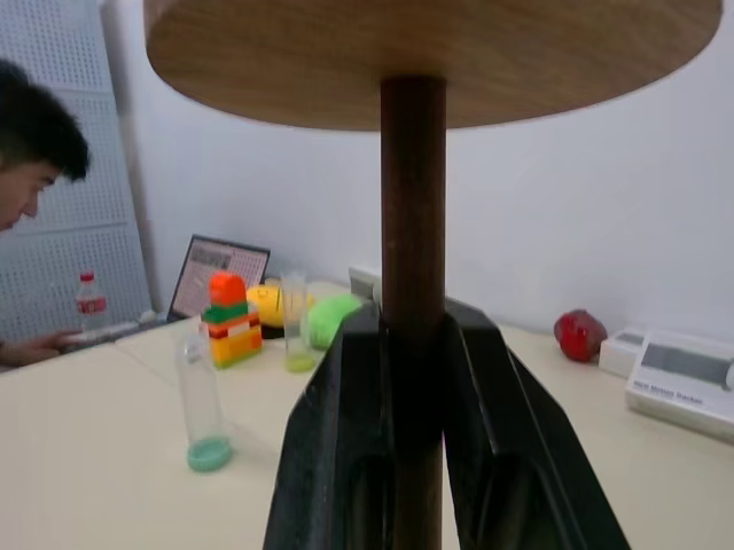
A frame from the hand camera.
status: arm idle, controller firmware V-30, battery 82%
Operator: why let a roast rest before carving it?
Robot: Resting lets the juices settle back into the meat so fewer run out when it's cut.
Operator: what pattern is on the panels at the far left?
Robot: Rows of small dots or holes
Operator: Work out whether the spot at (x=424, y=229) or the spot at (x=666, y=350) is the more distant one.
Robot: The spot at (x=666, y=350).
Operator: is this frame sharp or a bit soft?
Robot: It's a bit soft, with slightly blurred detail across the scene.
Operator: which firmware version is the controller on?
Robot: V-30
Operator: From the camera's point of view, is the spot at (x=461, y=105) more than 7 inches away?
Robot: No.
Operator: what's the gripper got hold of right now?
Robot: It's holding a brown cylindrical rod with a wide, round wooden piece at the top.
Operator: What's the camera's distance to the pole at pixel (x=413, y=195) in inches? A rough figure will do.
Robot: Approximately 3 inches.
